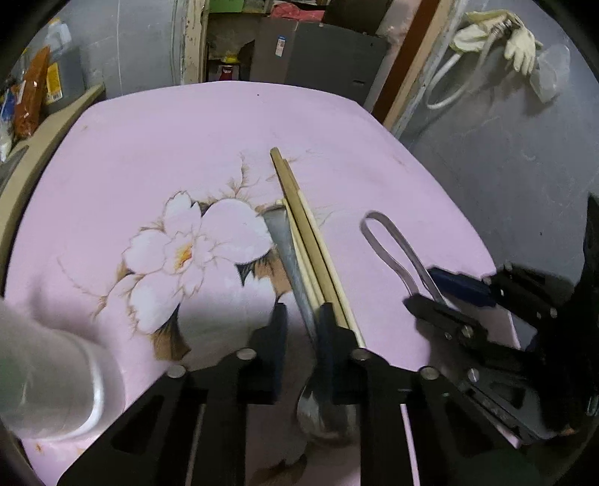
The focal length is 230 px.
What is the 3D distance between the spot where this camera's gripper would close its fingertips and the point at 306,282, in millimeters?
18

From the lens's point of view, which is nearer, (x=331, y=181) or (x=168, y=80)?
(x=331, y=181)

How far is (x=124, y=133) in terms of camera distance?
168 millimetres

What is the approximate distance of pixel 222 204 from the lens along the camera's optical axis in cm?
14.9

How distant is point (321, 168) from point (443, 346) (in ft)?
0.583

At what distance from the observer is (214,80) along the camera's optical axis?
113.3 centimetres

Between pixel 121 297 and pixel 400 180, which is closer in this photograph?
pixel 121 297

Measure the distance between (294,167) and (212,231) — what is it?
9.3cm

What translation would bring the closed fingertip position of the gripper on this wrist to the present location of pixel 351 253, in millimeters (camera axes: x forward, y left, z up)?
(24, -35, 34)

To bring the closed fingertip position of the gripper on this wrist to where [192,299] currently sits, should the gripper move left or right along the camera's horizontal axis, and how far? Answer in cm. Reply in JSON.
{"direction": "left", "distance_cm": 5.8}

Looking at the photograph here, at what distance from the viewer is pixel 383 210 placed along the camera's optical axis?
0.185 meters

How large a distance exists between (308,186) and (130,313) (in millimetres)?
156

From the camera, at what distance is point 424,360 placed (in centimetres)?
12.4

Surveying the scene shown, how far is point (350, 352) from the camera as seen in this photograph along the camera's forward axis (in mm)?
80

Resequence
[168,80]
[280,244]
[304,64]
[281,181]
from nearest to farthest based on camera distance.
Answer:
[280,244]
[281,181]
[168,80]
[304,64]

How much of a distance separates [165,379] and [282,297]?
7.9cm

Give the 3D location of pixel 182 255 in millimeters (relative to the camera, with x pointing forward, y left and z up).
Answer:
(124, 70, -2)

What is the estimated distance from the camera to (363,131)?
0.842 feet

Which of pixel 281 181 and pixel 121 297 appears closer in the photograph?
pixel 121 297

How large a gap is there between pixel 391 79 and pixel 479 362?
0.938 m

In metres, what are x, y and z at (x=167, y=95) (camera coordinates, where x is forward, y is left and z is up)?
(0.217, 0.180, 0.211)

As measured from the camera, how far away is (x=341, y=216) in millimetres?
170

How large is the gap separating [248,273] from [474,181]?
821 millimetres

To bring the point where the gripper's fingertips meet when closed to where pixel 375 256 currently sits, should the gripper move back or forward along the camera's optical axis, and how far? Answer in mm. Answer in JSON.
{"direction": "forward", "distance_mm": 27}

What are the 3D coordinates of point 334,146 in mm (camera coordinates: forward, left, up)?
(219, -35, 110)

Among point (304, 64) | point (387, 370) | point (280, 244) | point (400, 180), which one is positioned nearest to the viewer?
point (387, 370)

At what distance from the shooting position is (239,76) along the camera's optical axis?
3.824 ft
